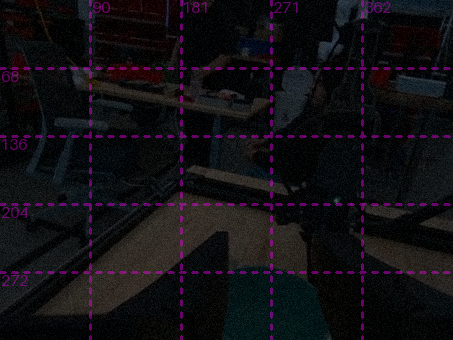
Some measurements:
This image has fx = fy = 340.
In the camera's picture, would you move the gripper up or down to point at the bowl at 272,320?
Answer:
down
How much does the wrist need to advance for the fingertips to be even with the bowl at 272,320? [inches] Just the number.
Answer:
10.8
